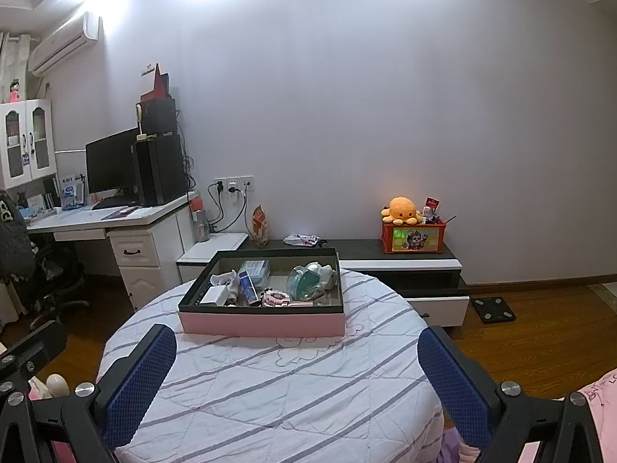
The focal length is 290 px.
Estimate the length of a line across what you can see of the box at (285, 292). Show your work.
Real size ≈ 30.0 cm
Opposite edges: (186, 292), (341, 292)
Size in pixels = 341 − 186 = 155 px
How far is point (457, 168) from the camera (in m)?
1.434
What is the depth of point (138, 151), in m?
1.305
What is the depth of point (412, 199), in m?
1.547
